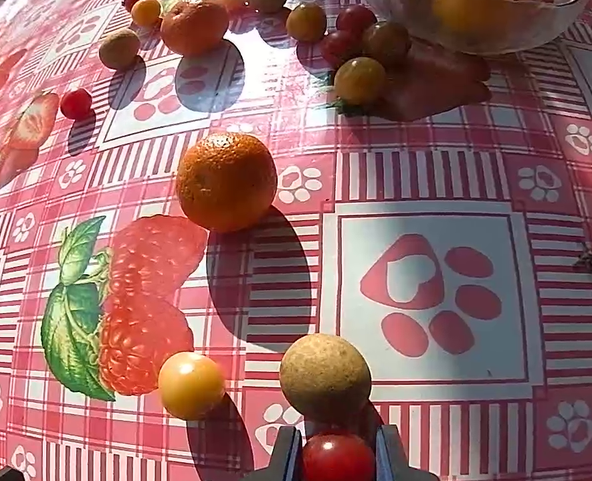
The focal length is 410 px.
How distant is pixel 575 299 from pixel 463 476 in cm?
7.5

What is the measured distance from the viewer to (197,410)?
12.0 centimetres

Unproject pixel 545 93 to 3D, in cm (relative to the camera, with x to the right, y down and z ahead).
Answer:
(11.7, -8.0, 16.7)

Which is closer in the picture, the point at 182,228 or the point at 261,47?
the point at 182,228

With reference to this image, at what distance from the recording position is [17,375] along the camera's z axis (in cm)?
15.8

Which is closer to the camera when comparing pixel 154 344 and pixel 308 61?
pixel 154 344

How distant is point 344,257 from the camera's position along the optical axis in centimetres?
14.7

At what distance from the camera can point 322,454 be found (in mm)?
99

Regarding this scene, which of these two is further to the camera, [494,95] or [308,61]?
[308,61]

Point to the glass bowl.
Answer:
[560, 23]

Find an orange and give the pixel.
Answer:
(227,182)

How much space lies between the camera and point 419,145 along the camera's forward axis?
0.535 ft

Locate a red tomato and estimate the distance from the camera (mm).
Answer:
[337,465], 96 mm

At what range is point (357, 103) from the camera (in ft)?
0.568

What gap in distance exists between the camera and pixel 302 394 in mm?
110

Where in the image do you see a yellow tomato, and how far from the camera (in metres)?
(192,385), 0.119 metres

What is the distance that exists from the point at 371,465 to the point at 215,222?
0.312 feet

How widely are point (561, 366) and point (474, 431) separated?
0.039m

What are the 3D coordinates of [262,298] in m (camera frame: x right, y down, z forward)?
(-0.012, 0.020, 0.147)

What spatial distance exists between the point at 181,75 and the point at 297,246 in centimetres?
13.6

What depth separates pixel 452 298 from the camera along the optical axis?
0.132 meters
